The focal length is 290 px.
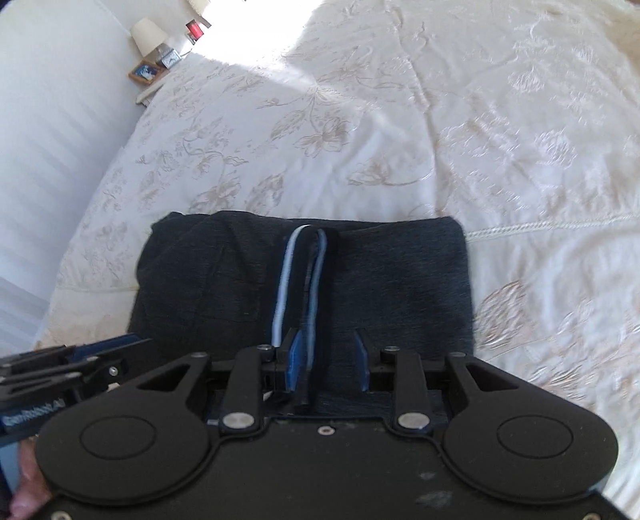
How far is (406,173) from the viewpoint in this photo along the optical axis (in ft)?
0.903

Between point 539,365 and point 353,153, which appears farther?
point 353,153

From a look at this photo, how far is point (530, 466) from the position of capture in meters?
0.039

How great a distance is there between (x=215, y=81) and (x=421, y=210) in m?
0.687

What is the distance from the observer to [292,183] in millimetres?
330

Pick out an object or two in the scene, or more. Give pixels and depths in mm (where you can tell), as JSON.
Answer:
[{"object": "lamp", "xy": [149, 34]}, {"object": "pants", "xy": [303, 280]}, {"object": "bed", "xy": [440, 119], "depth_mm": 285}]

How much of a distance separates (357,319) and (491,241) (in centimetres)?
12.7

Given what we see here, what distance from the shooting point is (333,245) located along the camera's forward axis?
256mm

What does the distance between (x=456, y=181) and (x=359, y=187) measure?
96 millimetres

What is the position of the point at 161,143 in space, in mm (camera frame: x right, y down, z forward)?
(-380, -301, 565)

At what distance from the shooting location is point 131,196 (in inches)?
20.24

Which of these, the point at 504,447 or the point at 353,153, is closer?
the point at 504,447

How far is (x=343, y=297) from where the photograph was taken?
0.241 metres

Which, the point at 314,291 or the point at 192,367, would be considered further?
the point at 314,291

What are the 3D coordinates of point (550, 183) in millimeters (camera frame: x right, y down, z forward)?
(205, -85, 212)

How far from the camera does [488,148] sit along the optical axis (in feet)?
0.819

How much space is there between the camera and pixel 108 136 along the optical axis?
1.256 metres

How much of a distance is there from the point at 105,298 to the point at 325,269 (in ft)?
1.372
